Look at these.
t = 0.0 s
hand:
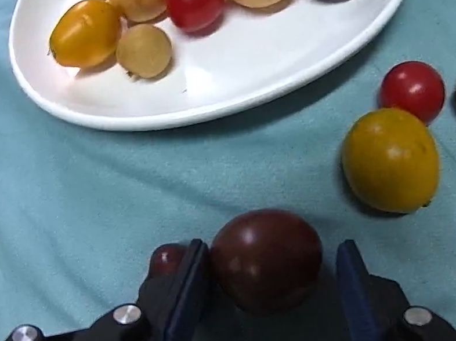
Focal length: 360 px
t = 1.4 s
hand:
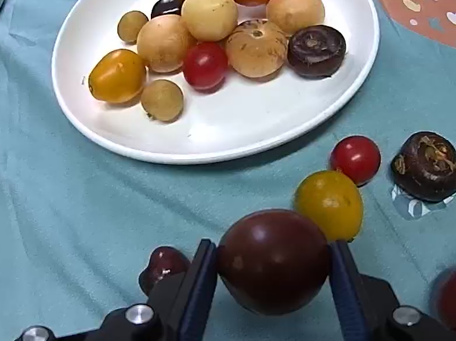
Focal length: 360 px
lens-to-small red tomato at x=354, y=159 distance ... 0.202 metres
